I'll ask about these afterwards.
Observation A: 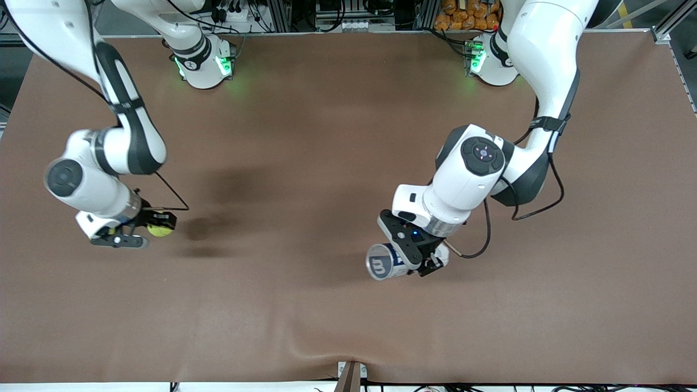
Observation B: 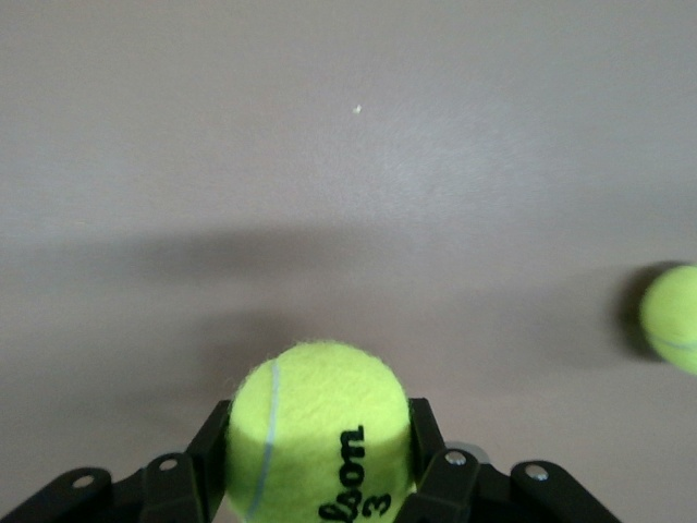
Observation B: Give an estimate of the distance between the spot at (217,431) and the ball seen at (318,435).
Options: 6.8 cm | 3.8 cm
3.8 cm
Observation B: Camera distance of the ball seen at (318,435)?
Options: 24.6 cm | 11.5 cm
11.5 cm
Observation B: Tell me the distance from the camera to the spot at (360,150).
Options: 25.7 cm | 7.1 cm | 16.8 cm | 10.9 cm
25.7 cm
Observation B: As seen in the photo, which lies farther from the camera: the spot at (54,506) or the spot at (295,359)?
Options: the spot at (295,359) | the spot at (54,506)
the spot at (295,359)
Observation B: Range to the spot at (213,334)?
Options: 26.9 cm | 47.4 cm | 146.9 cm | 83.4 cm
26.9 cm
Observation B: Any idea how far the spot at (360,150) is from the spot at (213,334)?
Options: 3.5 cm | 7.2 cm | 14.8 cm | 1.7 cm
14.8 cm
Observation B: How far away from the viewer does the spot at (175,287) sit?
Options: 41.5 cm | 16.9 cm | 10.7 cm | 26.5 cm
26.5 cm
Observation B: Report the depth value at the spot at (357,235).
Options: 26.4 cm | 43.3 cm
26.4 cm
